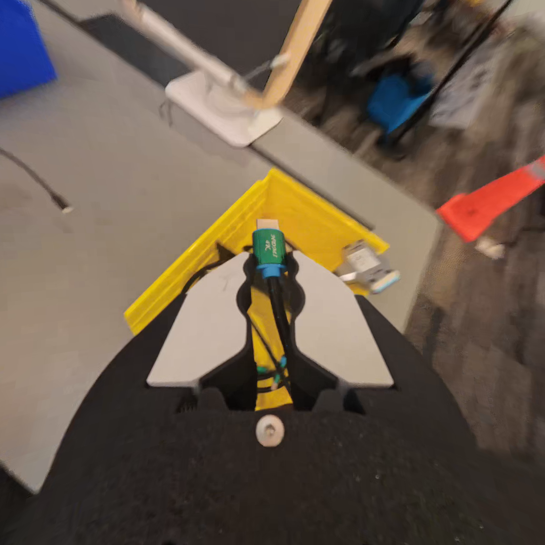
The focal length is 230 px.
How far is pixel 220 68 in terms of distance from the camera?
1.174 ft

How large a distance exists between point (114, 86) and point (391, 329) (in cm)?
67.5

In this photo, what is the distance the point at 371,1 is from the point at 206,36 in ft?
4.739

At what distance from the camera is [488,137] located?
6.952 feet

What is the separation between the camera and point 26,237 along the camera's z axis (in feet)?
1.082

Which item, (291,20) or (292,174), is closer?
(291,20)

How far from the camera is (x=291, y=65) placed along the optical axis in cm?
33.7

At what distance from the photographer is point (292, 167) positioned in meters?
0.504

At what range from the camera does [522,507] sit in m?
0.824

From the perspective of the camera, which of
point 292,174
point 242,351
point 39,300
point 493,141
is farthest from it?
point 493,141

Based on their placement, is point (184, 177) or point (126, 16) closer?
point (184, 177)

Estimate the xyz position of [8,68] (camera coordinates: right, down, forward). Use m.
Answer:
(-0.443, -0.343, 0.384)

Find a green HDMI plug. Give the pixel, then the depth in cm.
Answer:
(267, 246), 13.3 cm

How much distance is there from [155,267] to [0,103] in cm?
41.4

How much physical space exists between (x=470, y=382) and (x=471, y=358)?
12.5cm

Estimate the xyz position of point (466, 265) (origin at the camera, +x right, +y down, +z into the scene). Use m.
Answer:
(1.217, -0.042, 1.432)

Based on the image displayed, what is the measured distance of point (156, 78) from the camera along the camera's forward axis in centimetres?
51.0

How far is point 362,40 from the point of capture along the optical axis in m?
1.295
